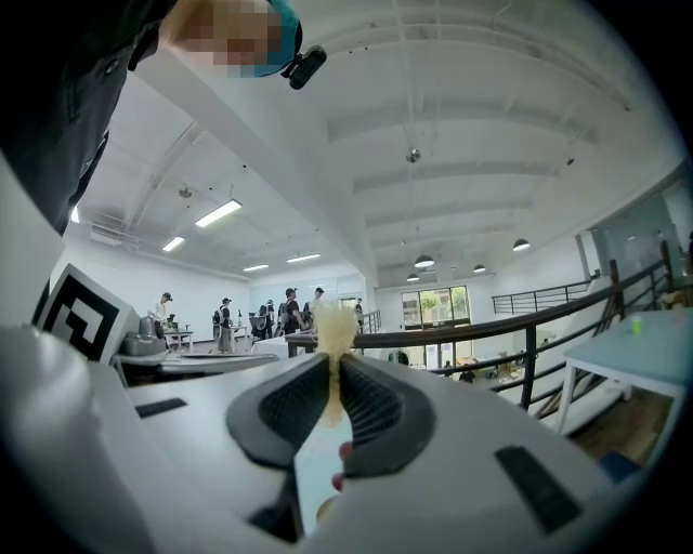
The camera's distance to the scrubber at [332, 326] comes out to 0.11 meters.
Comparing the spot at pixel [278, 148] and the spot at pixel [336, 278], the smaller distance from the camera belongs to the spot at pixel [278, 148].
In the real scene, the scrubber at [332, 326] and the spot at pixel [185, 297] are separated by 6.08 meters, point to point.
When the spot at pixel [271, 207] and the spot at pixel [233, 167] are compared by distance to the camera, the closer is the spot at pixel [233, 167].
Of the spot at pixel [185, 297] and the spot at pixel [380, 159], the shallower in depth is the spot at pixel [380, 159].
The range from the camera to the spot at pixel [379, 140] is 2.04 meters.
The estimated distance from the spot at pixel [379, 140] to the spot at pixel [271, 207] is 2.69 meters.
